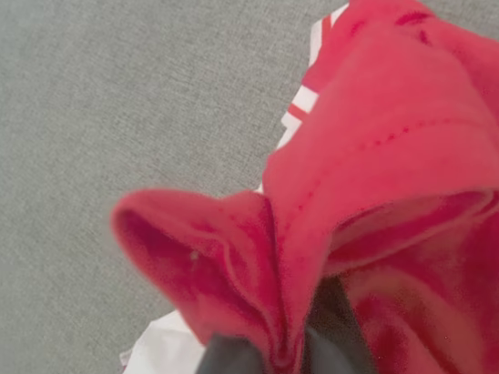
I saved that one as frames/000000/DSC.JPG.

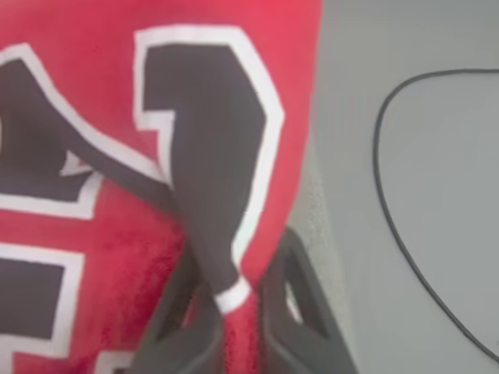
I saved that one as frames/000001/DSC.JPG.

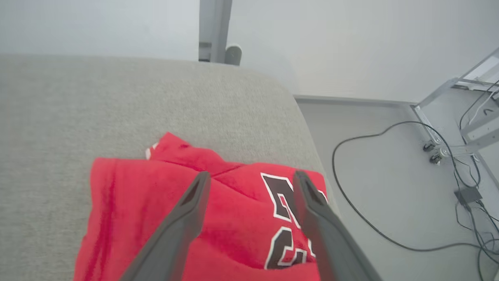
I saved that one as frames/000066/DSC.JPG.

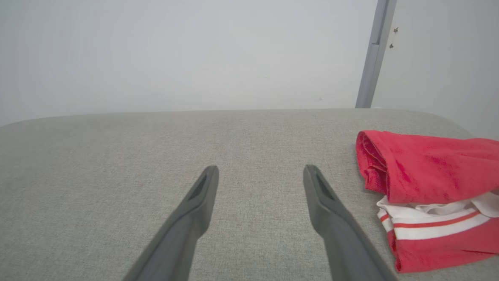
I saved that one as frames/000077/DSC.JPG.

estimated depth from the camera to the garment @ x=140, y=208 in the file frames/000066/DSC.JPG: 17.0 cm
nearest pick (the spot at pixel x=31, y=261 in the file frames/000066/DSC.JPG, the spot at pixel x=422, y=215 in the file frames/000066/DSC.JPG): the spot at pixel x=31, y=261 in the file frames/000066/DSC.JPG
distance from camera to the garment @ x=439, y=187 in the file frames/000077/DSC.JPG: 18.3 cm
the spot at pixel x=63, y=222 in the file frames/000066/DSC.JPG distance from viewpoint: 17.4 cm
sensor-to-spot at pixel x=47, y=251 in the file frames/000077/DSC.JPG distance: 20.5 cm
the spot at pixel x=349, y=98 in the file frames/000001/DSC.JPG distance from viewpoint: 79.4 cm
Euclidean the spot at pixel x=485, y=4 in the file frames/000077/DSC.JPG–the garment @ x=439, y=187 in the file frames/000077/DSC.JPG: 67.4 cm
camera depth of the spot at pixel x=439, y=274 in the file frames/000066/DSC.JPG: 61.1 cm
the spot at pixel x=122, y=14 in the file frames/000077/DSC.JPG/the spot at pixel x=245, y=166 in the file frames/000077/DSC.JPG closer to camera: the spot at pixel x=245, y=166 in the file frames/000077/DSC.JPG
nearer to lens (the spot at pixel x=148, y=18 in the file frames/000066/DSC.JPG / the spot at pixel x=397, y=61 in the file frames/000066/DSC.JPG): the spot at pixel x=148, y=18 in the file frames/000066/DSC.JPG
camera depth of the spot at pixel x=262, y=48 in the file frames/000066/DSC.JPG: 61.2 cm
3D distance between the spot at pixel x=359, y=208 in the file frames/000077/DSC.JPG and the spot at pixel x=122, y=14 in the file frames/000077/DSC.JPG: 65.6 cm
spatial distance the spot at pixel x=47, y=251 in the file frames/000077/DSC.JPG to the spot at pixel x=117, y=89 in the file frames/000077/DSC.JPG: 53.7 cm
